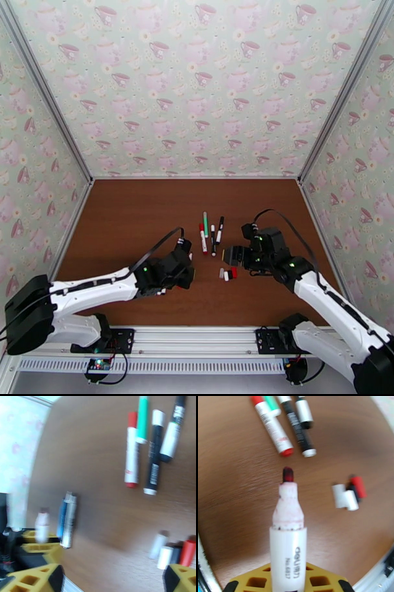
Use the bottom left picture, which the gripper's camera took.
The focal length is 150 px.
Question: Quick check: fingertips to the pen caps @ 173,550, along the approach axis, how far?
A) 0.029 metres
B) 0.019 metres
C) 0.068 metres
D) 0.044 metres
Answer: C

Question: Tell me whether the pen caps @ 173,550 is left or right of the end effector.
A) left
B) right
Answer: B

